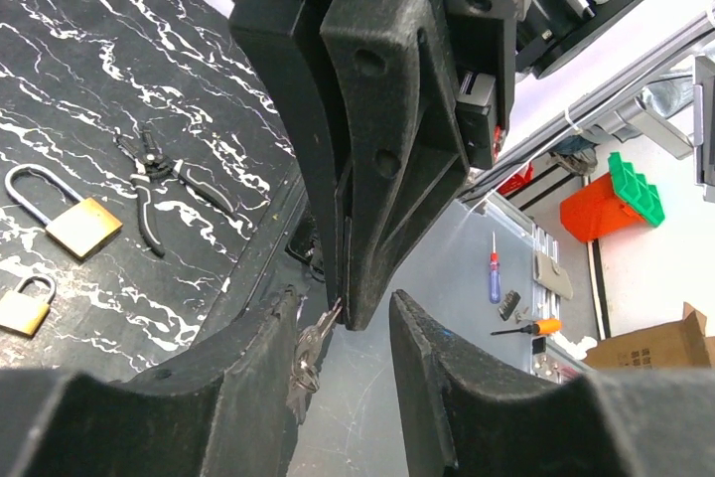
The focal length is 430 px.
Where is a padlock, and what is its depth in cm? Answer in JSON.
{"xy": [84, 228], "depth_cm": 44.3}
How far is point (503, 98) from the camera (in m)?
0.141
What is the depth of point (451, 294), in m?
0.727
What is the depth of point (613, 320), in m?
2.558
